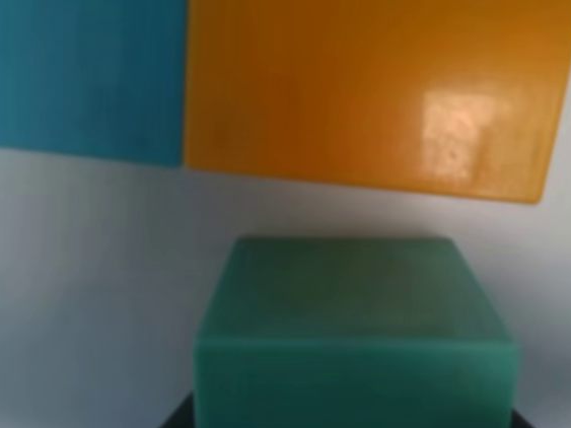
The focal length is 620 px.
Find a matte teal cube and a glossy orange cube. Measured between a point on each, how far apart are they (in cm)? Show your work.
Matte teal cube: pixel (353, 355), depth: about 7.6 cm
Glossy orange cube: pixel (373, 91), depth: about 7.0 cm
Gap in the image plane: about 3.1 cm
Depth gap = 7.6 - 7.0 = 0.6 cm
Total distance = sqrt(gap in the image plane^2 + depth gap^2) = sqrt(3.1^2 + 0.6^2) = 3.2 cm
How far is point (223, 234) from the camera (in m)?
0.109
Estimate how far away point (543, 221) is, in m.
0.108
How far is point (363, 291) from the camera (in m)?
0.088
